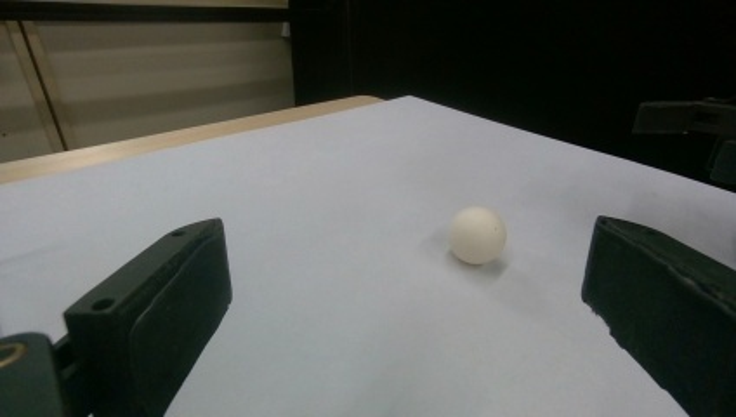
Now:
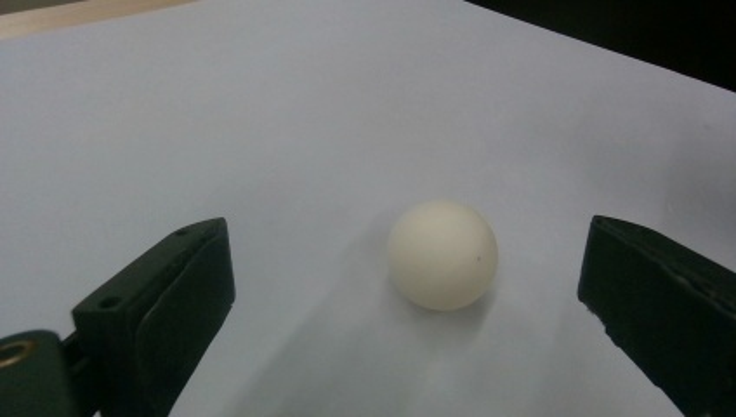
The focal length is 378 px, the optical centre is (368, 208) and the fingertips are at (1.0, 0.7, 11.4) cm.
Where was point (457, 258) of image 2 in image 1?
[483, 228]
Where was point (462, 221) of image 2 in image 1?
[486, 212]
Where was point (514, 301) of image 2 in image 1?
[521, 269]
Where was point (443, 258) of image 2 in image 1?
[476, 228]
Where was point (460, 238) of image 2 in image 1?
[485, 219]
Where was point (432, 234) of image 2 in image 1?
[470, 218]
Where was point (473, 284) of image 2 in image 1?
[492, 245]
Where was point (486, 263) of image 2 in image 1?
[500, 232]
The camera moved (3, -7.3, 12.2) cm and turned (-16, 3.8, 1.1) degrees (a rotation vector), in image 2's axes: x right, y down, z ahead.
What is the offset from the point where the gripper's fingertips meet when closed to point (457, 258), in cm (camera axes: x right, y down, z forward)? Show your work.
In image 1: (483, 228)
Lens distortion: small
With the camera's turn undone = (483, 228) rotated by (16, -3.8, -1.1) degrees = (458, 119)
Shift in y = 119 − 258 = -139 px
Pixels from centre = 119 − 208 = -89 px
Depth = (focal length × move down − pixels from centre × move ahead) ÷ shift = (378 × (-7.3) − (-89) × 12.2) ÷ (-139) = (-2759.4 − (-1085.8)) ÷ (-139) = -1673.6 ÷ (-139) = 12.0 cm
Right of the camera = (x − centre x) × depth ÷ focal length = (457 − 368) × 12.0 ÷ 378 = 2.8 cm
Down from the camera = (y − centre y) × depth ÷ focal length = (258 − 208) × 12.0 ÷ 378 = 1.6 cm
Offset = (right, down, depth) − fingertips = (2.8, 1.6, 12.0) − (1.0, 0.7, 11.4) = (1.8, 0.9, 0.6) cm
Between the fingers? yes
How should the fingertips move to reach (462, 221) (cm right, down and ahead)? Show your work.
In image 1: (486, 212)
Lens distortion: small
With the camera's turn undone = (486, 212) rotated by (16, -3.8, -1.1) degrees = (462, 103)
Shift in y = 103 − 221 = -118 px
Pixels from centre = 103 − 208 = -105 px
Depth = (focal length × move down − pixels from centre × move ahead) ÷ shift = (378 × (-7.3) − (-105) × 12.2) ÷ (-118) = (-2759.4 − (-1281)) ÷ (-118) = -1478.4 ÷ (-118) = 12.5 cm
Right of the camera = (x − centre x) × depth ÷ focal length = (462 − 368) × 12.5 ÷ 378 = 3.1 cm
Down from the camera = (y − centre y) × depth ÷ focal length = (221 − 208) × 12.5 ÷ 378 = 0.4 cm
Offset = (right, down, depth) − fingertips = (3.1, 0.4, 12.5) − (1.0, 0.7, 11.4) = (2.1, -0.3, 1.1) cm
Between the fingers? maybe
